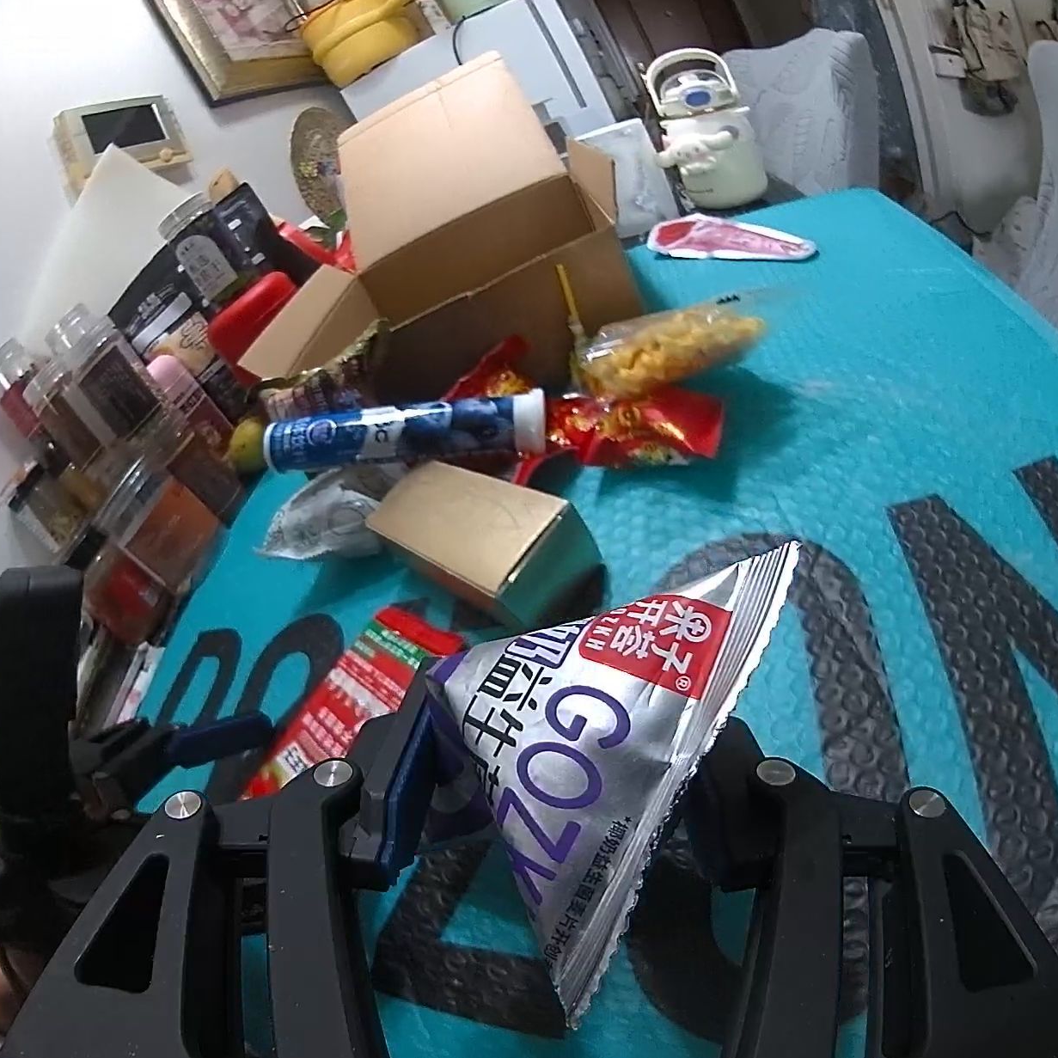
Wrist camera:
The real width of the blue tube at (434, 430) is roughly 1.0 inches.
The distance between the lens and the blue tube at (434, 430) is 9.5 inches.
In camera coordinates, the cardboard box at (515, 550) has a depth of 7.2 inches.
